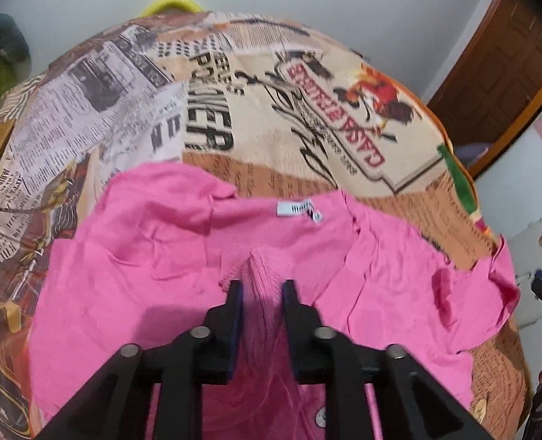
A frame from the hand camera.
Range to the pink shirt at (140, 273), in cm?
Maybe 13.4cm.

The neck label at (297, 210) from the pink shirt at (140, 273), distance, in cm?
Looks like 13.5cm.

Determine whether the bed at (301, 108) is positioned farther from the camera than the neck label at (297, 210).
Yep.

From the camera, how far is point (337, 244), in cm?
Roughly 20.0cm from the viewpoint.

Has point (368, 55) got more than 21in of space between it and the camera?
Yep.

